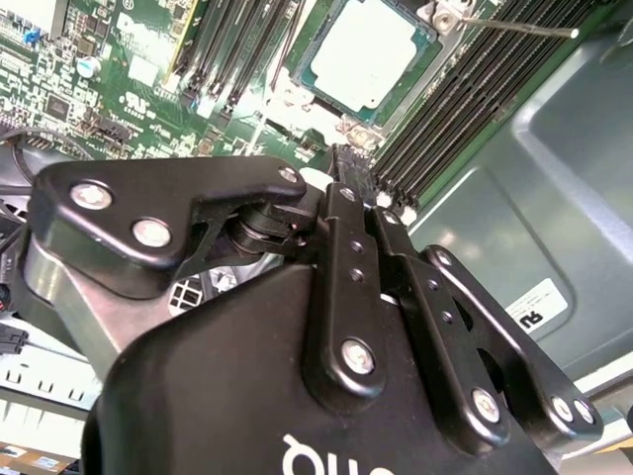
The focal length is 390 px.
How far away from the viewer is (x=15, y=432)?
0.544 m

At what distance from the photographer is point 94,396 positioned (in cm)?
26.1

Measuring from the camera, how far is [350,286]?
0.085 m

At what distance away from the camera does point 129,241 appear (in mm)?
69

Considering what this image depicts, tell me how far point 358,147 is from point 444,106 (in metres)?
0.053

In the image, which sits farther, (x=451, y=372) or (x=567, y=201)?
(x=567, y=201)

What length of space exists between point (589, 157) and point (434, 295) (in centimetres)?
13.0

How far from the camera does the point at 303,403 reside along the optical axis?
0.063m

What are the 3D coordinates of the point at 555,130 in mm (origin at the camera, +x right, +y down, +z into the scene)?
(123, -54, 199)

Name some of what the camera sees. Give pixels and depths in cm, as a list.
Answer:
- cpu (370, 55): 19.7 cm

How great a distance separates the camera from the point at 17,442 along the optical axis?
0.560 metres

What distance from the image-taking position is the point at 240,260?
0.115 m

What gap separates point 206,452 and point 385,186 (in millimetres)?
210

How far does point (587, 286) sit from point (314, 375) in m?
0.130

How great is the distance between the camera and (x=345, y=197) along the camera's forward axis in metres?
0.132

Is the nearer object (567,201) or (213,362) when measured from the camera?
(213,362)

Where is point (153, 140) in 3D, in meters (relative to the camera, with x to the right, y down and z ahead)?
(-0.097, -0.058, 0.236)

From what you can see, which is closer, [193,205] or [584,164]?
[193,205]
